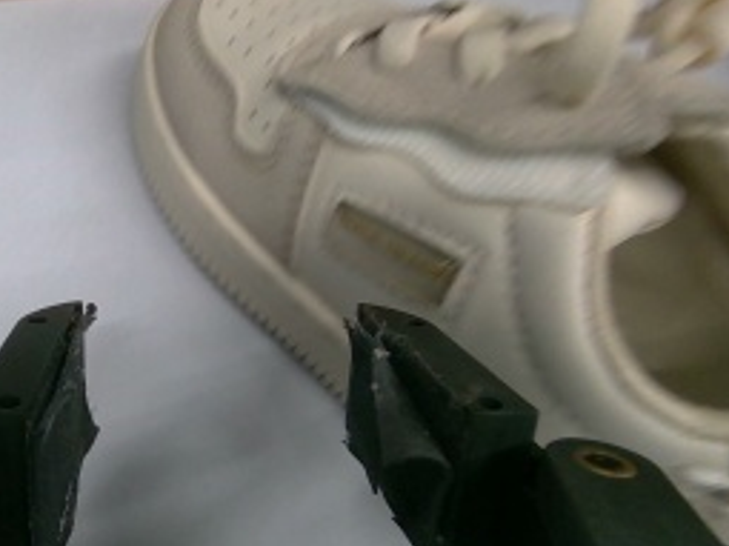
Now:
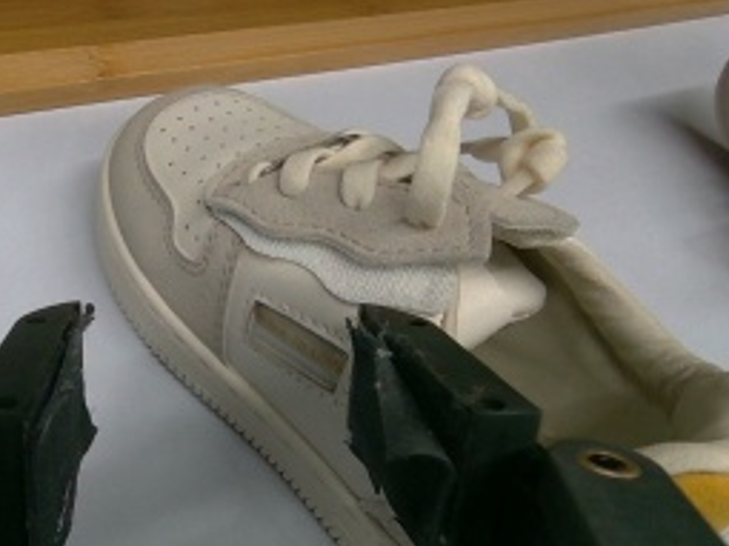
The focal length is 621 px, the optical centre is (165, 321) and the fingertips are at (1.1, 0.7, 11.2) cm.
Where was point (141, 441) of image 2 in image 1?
[172, 374]
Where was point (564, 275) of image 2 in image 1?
[712, 177]
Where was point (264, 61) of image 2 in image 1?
out of view
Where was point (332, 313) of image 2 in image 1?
[443, 212]
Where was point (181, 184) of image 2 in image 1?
[247, 62]
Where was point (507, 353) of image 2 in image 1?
[619, 272]
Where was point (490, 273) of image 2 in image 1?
[622, 172]
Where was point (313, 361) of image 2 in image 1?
[411, 271]
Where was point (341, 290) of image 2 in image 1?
[457, 183]
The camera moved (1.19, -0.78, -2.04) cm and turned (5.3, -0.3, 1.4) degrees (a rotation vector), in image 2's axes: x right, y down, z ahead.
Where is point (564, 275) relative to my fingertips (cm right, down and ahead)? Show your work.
In image 1: (712, 177)
Lens distortion: small
Corrected for the turn = (712, 177) rotated by (-5.3, 0.3, -1.4) degrees = (705, 223)
Parallax in x = 705 - 564 = 141 px
Pixels from centre = 705 - 165 = 540 px
Depth = (focal length * move right - pixels from centre * move ahead) / parallax = (621 * 1.19 - 540 * (-2.04)) / 141 = (738.99 - (-1101.6)) / 141 = 1840.59 / 141 = 13.1 cm
Right of the camera = (x - centre x) * depth / focal length = (564 - 165) * 13.1 / 621 = 8.4 cm
Down from the camera = (y - centre y) * depth / focal length = (275 - 321) * 13.1 / 621 = -1.0 cm
Offset = (right, down, depth) - fingertips = (8.4, -1.0, 13.1) - (1.1, 0.7, 11.2) = (7.3, -1.7, 1.9) cm
Is that point where the fingertips would close? no
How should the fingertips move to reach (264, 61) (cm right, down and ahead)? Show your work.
In image 1: out of view, so can't triangulate
Depth by eye ~ 23.6 cm
Right of the camera = (x - centre x) * depth / focal length = (264 - 165) * 23.6 / 621 = 3.8 cm
Down from the camera = (y - centre y) * depth / focal length = (61 - 321) * 23.6 / 621 = -9.9 cm
Offset = (right, down, depth) - fingertips = (3.8, -9.9, 23.6) - (1.1, 0.7, 11.2) = (2.7, -10.6, 12.4) cm
Is that point where the fingertips would close? no
